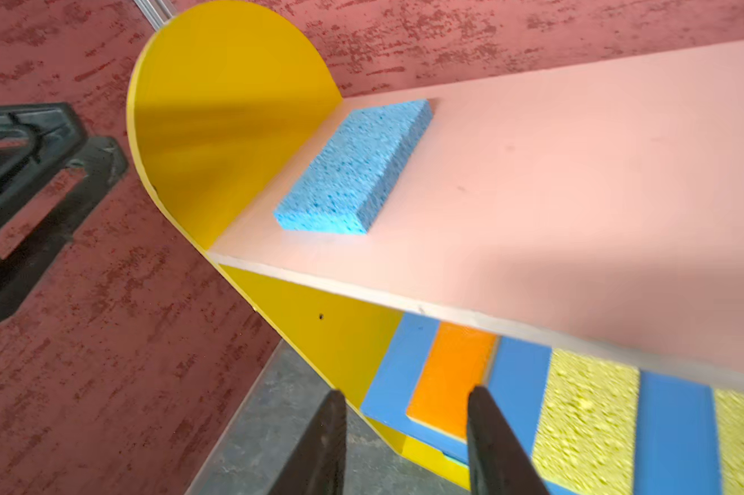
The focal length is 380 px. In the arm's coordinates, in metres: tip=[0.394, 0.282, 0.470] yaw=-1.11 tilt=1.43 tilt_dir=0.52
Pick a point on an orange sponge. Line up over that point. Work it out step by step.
Orange sponge: at (461, 352)
Spot straight below the gripper: (458, 489)
Gap right in the image ≈ -0.044 m
Gap up in the image ≈ 0.199 m
Image right, in the arm's axes = (cos(yaw), sin(yaw)) = (cos(-1.11), sin(-1.11)) = (0.445, -0.896)
Image up, in the arm's axes = (-sin(yaw), cos(yaw)) = (0.896, 0.445)
Move = gap right · image right + gap up · image up = -0.044 · (0.445, -0.896) + 0.199 · (0.896, 0.445) = (0.159, 0.128) m
Goal = tip + move = (0.394, 0.282) + (0.159, 0.128) = (0.553, 0.410) m
Distance to move = √(0.159² + 0.128²) = 0.204 m
Lined up before moving (within 0.02 m)? 0.204 ≥ 0.02, so no
